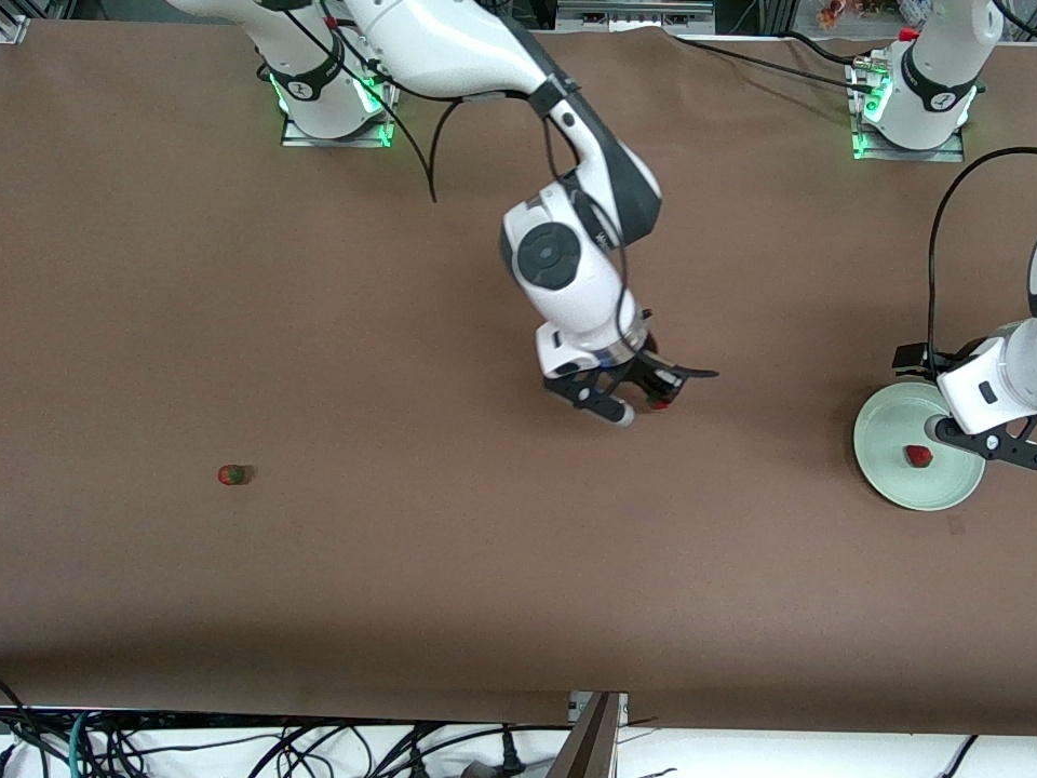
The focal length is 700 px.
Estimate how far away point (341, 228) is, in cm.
120.1
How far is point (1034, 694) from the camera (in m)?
0.969
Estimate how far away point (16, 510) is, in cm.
104.6
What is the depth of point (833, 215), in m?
1.206
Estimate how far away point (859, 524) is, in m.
1.041
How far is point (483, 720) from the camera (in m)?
0.959
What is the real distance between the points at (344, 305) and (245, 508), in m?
0.349
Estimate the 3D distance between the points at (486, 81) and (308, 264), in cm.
61.4
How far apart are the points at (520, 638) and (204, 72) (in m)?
1.170
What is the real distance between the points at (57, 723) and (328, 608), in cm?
39.7
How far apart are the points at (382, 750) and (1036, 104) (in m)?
1.511
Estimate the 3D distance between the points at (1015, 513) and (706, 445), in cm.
46.7
